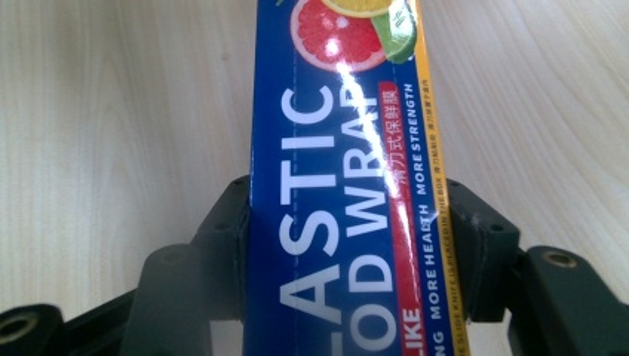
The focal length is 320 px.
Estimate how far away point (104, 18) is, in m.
0.230
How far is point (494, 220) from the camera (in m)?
0.067
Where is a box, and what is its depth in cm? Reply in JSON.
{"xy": [352, 279], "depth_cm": 6.4}
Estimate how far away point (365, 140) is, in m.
0.073
